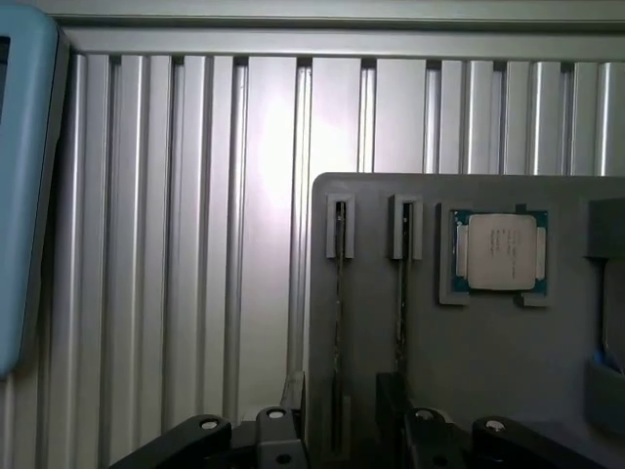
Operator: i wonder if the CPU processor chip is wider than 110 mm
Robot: Nope
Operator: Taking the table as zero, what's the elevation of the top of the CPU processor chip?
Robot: 22 mm
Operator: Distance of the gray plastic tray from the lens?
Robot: 224 mm
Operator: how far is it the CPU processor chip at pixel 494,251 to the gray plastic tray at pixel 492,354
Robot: 62 mm
